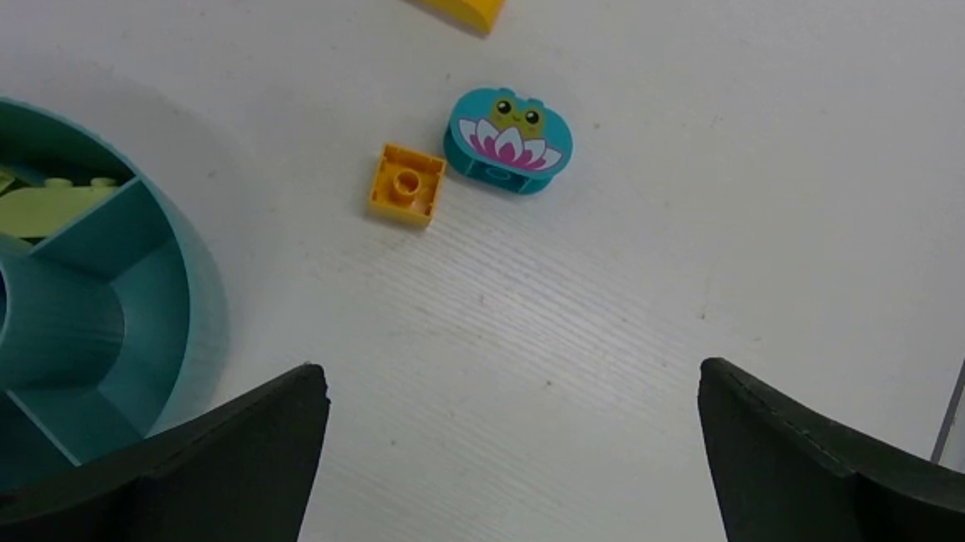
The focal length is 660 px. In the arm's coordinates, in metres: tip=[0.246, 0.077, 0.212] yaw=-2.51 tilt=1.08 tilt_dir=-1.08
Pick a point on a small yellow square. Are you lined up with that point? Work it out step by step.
Small yellow square: at (407, 180)
Going straight down, the gripper lands at: (427, 398)
Gap right in the picture ≈ -0.014 m
Gap up in the picture ≈ 0.106 m
Picture right, in the arm's axes = (cos(yaw), sin(yaw)) = (cos(-2.51), sin(-2.51)) = (-0.807, -0.590)
Picture up, in the arm's axes = (-sin(yaw), cos(yaw)) = (0.590, -0.807)
Move = gap right × picture right + gap up × picture up = -0.014 × (-0.807, -0.590) + 0.106 × (0.590, -0.807) = (0.074, -0.077) m
New position = tip + move = (0.246, 0.077) + (0.074, -0.077) = (0.320, 0.000) m
Length of the move = √(0.074² + (-0.077)²) = 0.107 m
Lined up (within 0.02 m)? 0.107 ≥ 0.02, so no
